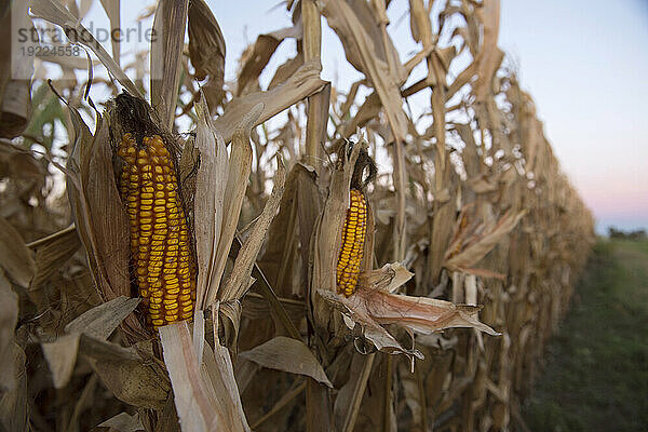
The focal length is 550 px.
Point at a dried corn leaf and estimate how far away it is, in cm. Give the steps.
Location: (210, 203)
Edges: (203, 99), (203, 307)
Apparent size = 307 - 99 = 208 px
Actual size ≈ 15.2 cm
Depth = focal length · actual size / apparent size = 550 · 15.2 / 208 = 40.2 cm
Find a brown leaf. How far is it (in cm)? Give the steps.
Location: (287, 358)
Edges: (240, 353), (332, 385)
Apparent size = √((332 - 240)² + (385 - 353)²) = 97 px
Actual size ≈ 9.4 cm
Depth = focal length · actual size / apparent size = 550 · 9.4 / 97 = 53.3 cm
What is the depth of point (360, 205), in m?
0.516
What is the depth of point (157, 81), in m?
0.455
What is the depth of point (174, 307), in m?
0.399
